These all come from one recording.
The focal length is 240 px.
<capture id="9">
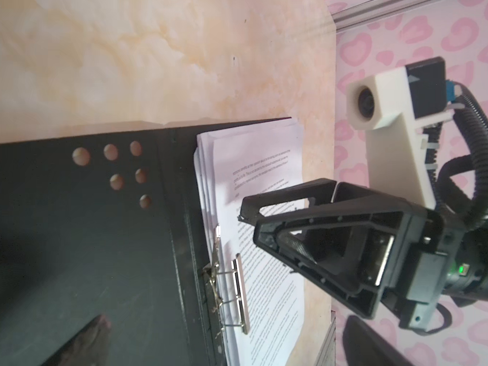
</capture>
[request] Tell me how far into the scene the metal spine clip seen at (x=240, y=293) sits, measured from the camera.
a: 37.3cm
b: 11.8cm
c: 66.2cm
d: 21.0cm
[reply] d
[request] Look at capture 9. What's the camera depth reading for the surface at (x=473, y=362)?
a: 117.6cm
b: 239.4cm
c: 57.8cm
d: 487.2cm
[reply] c
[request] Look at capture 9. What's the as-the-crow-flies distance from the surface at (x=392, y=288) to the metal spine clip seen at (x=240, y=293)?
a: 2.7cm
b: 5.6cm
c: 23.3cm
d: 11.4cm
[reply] d
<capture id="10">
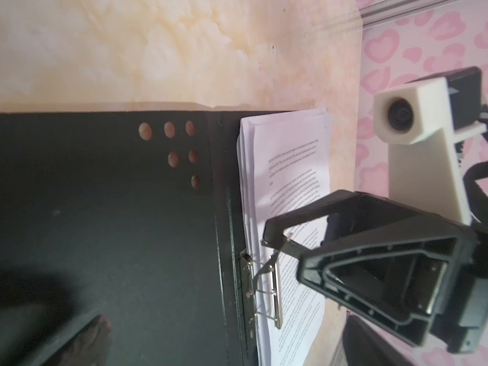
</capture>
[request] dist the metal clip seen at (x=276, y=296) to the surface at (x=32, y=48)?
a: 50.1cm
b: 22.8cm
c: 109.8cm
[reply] b
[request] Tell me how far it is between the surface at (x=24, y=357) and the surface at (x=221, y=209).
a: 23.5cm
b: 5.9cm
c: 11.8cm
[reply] c
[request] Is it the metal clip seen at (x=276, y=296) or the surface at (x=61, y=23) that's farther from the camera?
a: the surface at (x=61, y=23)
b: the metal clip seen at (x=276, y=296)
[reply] b
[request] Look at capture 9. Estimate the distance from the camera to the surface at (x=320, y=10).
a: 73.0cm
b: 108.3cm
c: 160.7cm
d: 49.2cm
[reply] d
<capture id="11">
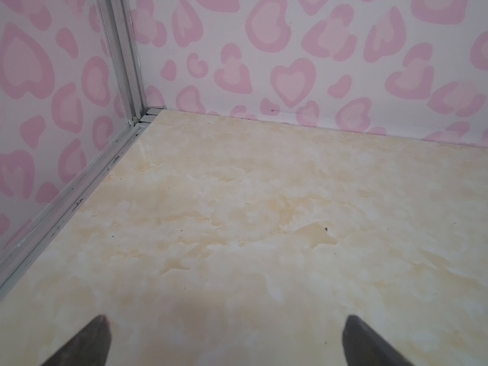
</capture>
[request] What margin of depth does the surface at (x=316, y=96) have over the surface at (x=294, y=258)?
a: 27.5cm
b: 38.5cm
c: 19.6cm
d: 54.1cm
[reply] c
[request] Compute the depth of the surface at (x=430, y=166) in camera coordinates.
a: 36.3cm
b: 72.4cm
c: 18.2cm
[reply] a
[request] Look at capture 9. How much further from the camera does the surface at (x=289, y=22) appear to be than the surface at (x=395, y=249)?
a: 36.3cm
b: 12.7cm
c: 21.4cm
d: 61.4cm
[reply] c
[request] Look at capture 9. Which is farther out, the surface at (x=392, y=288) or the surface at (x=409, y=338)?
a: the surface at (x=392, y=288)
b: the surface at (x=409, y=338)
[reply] b
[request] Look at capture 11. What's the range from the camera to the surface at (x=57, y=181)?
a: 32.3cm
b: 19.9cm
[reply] a
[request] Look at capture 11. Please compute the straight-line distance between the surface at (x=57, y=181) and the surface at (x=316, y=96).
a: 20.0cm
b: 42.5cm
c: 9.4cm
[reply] b
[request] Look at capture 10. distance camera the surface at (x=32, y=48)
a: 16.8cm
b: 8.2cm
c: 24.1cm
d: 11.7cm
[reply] b
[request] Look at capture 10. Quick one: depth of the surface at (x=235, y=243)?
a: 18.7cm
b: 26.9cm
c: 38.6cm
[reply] a
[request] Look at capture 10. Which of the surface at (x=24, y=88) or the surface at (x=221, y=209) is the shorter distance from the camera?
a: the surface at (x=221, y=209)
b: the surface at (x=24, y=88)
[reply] b
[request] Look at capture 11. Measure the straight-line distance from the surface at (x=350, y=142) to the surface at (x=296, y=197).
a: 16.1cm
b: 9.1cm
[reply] a
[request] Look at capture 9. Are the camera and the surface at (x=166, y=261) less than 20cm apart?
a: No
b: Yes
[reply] b
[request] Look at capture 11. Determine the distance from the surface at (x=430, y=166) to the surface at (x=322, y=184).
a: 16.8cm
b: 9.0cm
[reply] a
